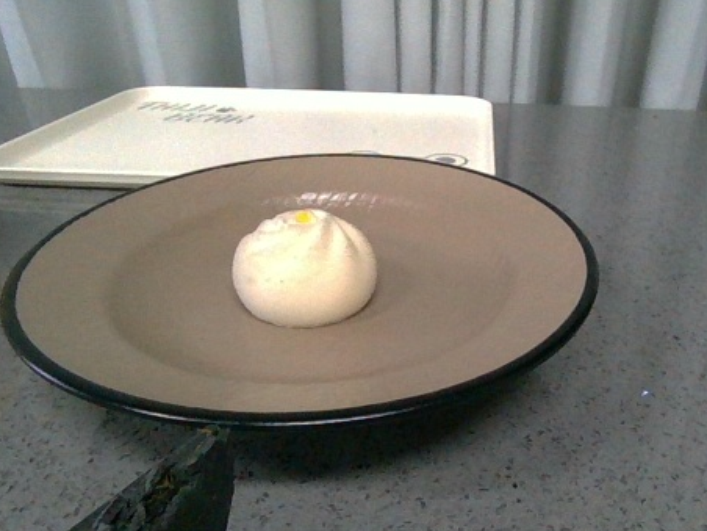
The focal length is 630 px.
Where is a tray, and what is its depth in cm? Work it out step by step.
Location: (144, 135)
Endpoints: (9, 141), (492, 124)
Size in the image = √((492 - 9)² + (141 - 124)²) = 483 px
Actual size ≈ 40.2 cm
Distance from the camera = focal length × actual size / size in the image = 630 × 40.2 / 483 = 52.4 cm
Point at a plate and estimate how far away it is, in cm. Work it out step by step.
Location: (124, 310)
Endpoints: (1, 305), (596, 275)
Size in the image = √((596 - 1)² + (305 - 275)²) = 596 px
Actual size ≈ 20.8 cm
Distance from the camera = focal length × actual size / size in the image = 630 × 20.8 / 596 = 22.0 cm
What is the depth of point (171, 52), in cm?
68.8
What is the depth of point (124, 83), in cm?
74.2
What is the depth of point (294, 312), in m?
0.239
